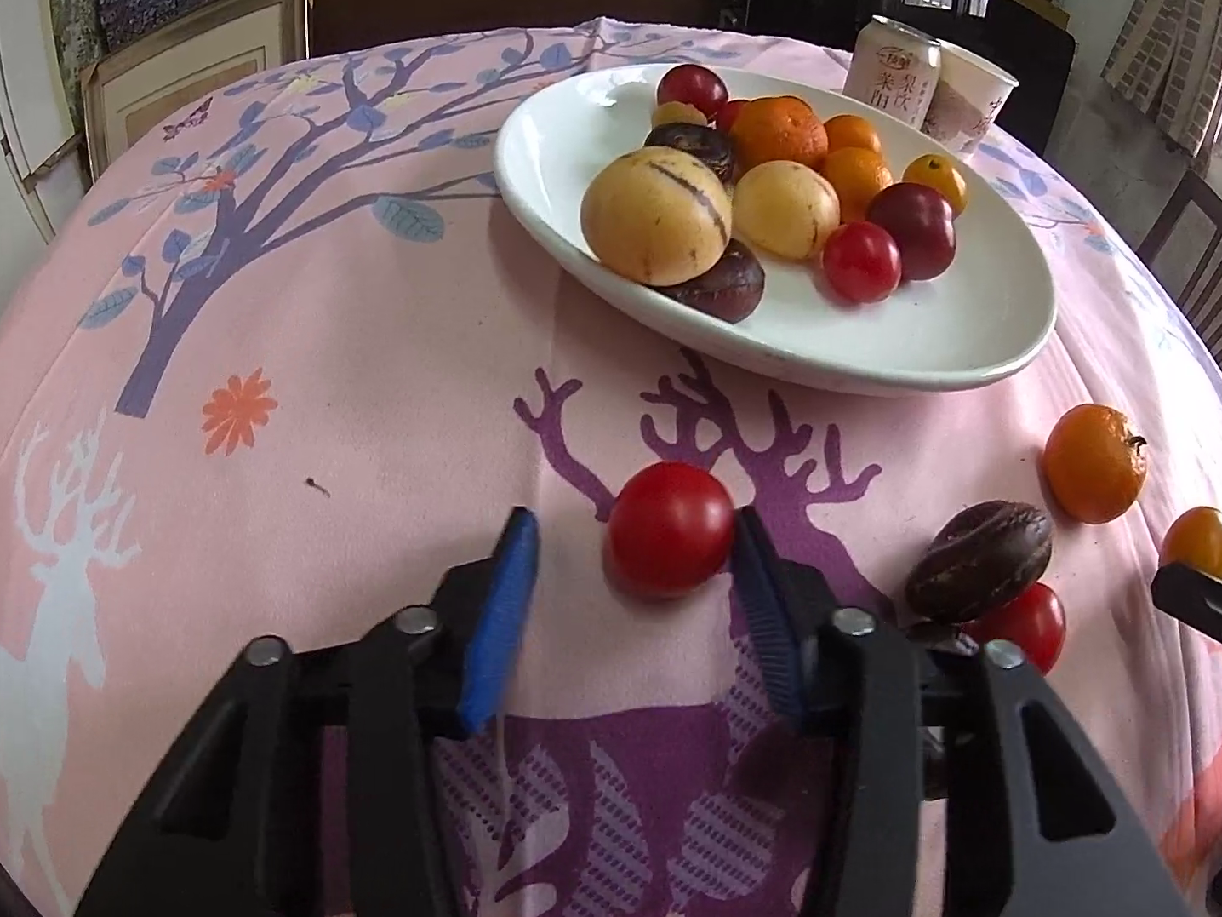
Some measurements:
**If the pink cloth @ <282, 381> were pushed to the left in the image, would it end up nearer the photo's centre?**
No.

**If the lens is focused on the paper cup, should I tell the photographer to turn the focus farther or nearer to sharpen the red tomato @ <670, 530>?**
Nearer.

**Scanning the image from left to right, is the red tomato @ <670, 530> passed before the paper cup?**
Yes.

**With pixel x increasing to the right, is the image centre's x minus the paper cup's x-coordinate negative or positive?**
Negative.

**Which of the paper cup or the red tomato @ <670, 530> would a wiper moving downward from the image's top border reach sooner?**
The paper cup.

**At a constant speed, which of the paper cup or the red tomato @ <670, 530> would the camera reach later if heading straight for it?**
The paper cup.

